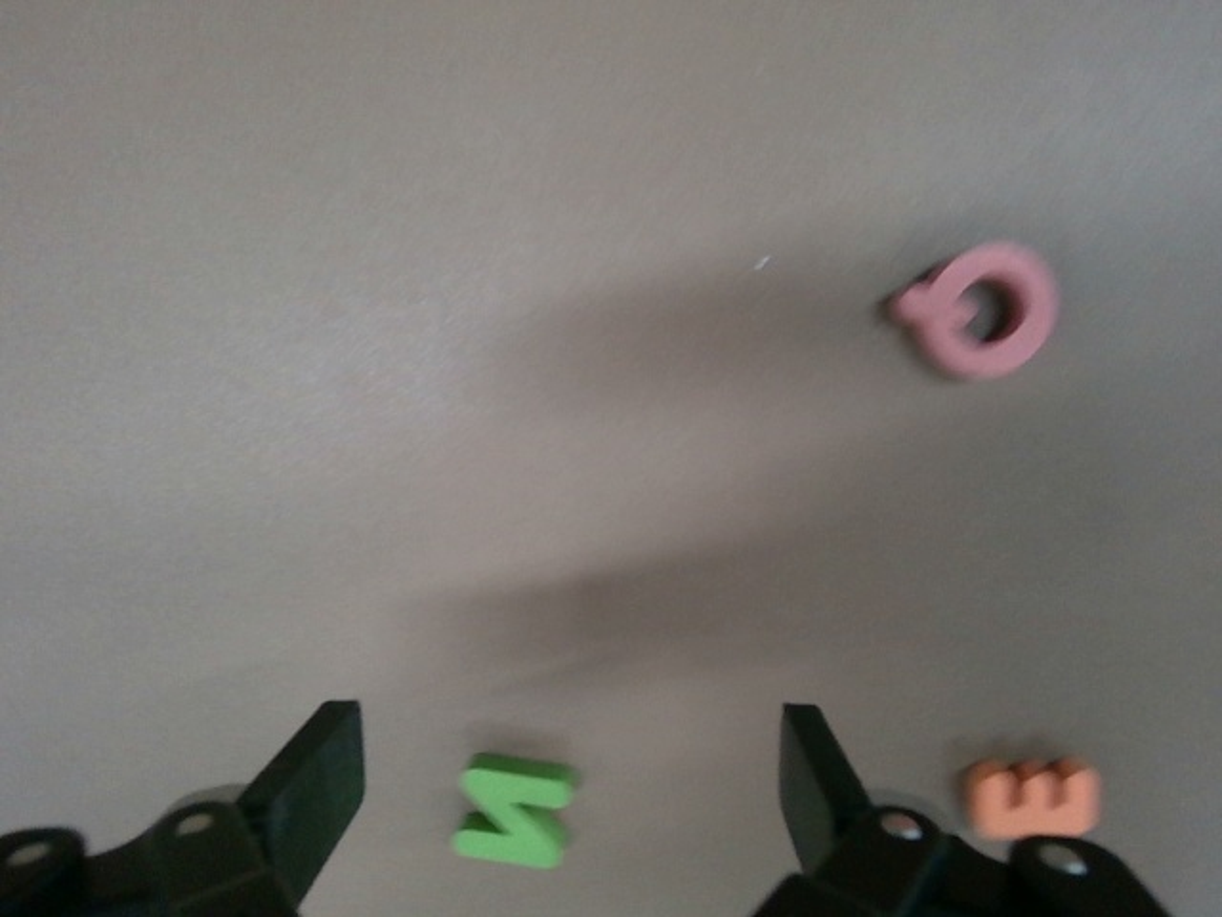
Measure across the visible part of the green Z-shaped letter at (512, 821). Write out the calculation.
Real size ≈ 3.3 cm
Edge pixels: (506, 863), (522, 759)
Size in the image = √((522 − 506)² + (863 − 759)²) = 105 px
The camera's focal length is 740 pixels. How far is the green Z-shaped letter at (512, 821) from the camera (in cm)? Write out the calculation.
Depth = focal length × real size / size in the image = 740 × 3.3 / 105 = 23.3 cm
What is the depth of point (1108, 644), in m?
0.213
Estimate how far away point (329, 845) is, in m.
0.136
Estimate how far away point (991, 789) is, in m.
0.214
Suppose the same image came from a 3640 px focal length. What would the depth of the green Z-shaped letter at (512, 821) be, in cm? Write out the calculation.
Depth = focal length × real size / size in the image = 3640 × 3.3 / 105 = 114.4 cm
